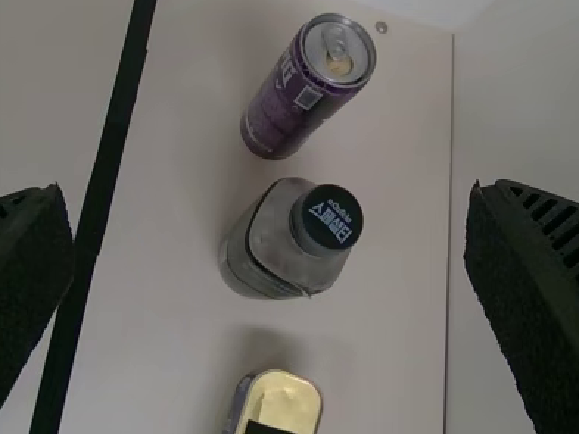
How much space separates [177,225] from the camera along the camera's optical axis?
462 mm

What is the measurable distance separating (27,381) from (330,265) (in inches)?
8.90

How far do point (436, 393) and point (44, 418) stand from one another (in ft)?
1.003

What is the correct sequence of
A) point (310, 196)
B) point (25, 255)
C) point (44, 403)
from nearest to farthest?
point (25, 255)
point (310, 196)
point (44, 403)

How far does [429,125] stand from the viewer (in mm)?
561

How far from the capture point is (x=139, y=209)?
1.493 feet

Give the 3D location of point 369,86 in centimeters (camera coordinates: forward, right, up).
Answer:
(54.9, 7.7, 12.7)

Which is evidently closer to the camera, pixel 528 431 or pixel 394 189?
pixel 528 431

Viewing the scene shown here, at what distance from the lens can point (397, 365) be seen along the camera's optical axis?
496 mm

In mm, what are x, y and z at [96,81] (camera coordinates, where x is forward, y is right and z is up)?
(465, -156, 110)

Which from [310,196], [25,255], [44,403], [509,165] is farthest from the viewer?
[509,165]

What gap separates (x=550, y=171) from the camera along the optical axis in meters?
0.428

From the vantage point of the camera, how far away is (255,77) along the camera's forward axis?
512mm

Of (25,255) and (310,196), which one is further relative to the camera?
(310,196)

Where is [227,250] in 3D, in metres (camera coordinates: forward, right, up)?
(0.430, -0.045, -0.024)

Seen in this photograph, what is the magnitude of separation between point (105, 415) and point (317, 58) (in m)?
0.285

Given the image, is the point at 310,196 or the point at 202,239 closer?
the point at 310,196

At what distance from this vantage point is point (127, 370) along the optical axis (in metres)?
0.429

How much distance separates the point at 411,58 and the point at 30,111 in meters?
0.357

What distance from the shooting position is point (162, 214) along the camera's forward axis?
0.460 meters

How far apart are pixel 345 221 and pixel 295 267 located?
0.145ft

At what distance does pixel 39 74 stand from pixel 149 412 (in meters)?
0.271

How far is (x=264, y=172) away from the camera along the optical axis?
0.495 metres
